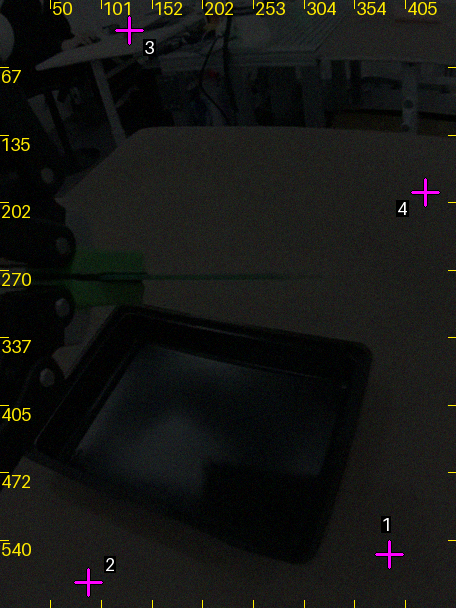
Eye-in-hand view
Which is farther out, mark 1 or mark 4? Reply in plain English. The more distant is mark 4.
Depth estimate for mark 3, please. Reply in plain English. 180cm from the camera.
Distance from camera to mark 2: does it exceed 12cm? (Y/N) Y
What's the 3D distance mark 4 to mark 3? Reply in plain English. The distance is about 190cm.
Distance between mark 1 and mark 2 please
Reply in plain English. Straight line: 17cm.
